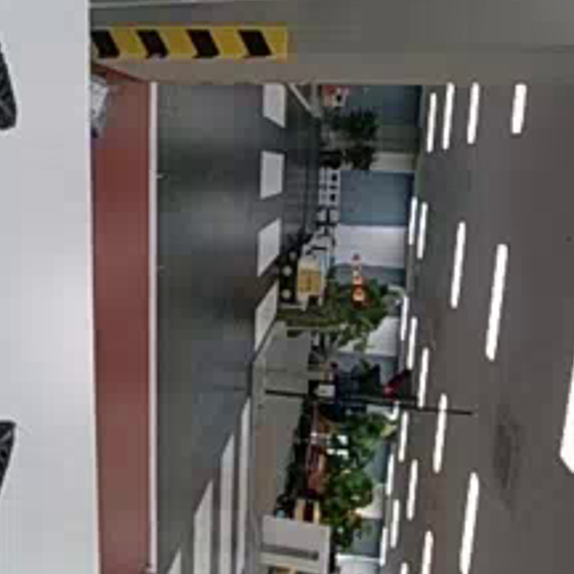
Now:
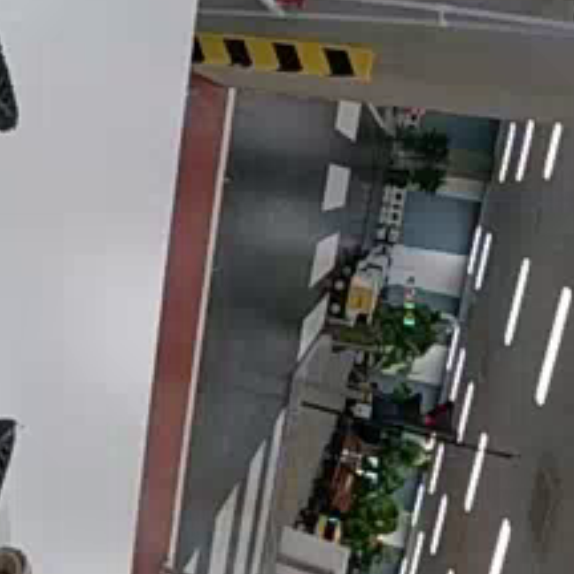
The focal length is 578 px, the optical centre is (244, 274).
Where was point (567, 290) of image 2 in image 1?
[502, 248]
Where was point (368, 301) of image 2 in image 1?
[317, 283]
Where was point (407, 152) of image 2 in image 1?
[337, 133]
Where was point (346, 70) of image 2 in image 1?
[263, 50]
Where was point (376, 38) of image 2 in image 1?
[288, 15]
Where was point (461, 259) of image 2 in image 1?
[401, 231]
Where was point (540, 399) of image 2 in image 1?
[491, 355]
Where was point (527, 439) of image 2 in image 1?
[483, 394]
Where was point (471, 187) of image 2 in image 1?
[402, 160]
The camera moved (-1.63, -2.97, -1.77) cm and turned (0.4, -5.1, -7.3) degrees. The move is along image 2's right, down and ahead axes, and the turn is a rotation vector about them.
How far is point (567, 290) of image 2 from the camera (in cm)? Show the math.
Match in image 1: (502, 248)
Lens distortion: small
Corrected for the turn = (502, 248) rotated by (-0.4, 5.1, 7.3) degrees = (567, 289)
Disparity in y = 289 - 290 = -1 px, too small to triangulate
Depth ≈ 570.9 cm
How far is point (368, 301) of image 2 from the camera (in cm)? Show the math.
Match in image 1: (317, 283)
Lens distortion: small
Corrected for the turn = (317, 283) rotated by (-0.4, 5.1, 7.3) degrees = (368, 300)
Disparity in y = 300 - 301 = -1 px, too small to triangulate
Depth ≈ 873.3 cm
